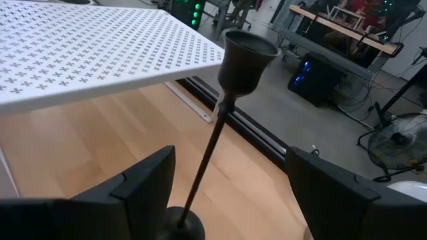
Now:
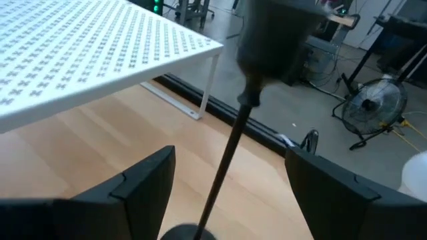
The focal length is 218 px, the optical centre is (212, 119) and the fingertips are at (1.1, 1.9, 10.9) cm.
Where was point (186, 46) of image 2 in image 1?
[206, 57]
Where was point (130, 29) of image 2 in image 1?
[162, 37]
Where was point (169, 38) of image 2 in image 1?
[193, 48]
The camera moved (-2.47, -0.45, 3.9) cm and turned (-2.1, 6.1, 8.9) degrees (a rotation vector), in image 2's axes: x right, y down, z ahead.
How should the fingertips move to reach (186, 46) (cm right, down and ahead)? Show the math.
In image 1: (206, 57)
Lens distortion: small
Without the rotation = (206, 57) rotated by (2.1, -6.1, -8.9) degrees = (172, 51)
Shift in x = 172 − 186 = -14 px
Pixels from centre = 172 − 212 = -40 px
Depth = (focal length × move right − pixels from centre × move ahead) ÷ shift = (218 × (-2.47) − (-40) × 3.9) ÷ (-14) = (-538.46 − (-156)) ÷ (-14) = -382.46 ÷ (-14) = 27.3 cm
Right of the camera = (x − centre x) × depth ÷ focal length = (186 − 212) × 27.3 ÷ 218 = -3.3 cm
Down from the camera = (y − centre y) × depth ÷ focal length = (46 − 119) × 27.3 ÷ 218 = -9.1 cm
From the fingertips = (right, down, depth) − fingertips = (-3.3, -9.1, 27.3) − (1.1, 1.9, 10.9) = (-4.4, -11.0, 16.4) cm
If I closed now, would that point be between the fingertips? no
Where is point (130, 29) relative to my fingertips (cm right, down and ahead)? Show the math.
In image 1: (162, 37)
Lens distortion: small
Without the rotation = (162, 37) rotated by (2.1, -6.1, -8.9) degrees = (123, 36)
Shift in x = 123 − 130 = -7 px, too small to triangulate
Estimated depth ≈ 28.1 cm
Right of the camera ≈ -10.7 cm
Down from the camera ≈ -11.7 cm
From the fingertips = (right, down, depth) − fingertips = (-10.7, -11.7, 28.1) − (1.1, 1.9, 10.9) = (-11.8, -13.6, 17.2) cm
If I closed now, would that point be between the fingertips? no
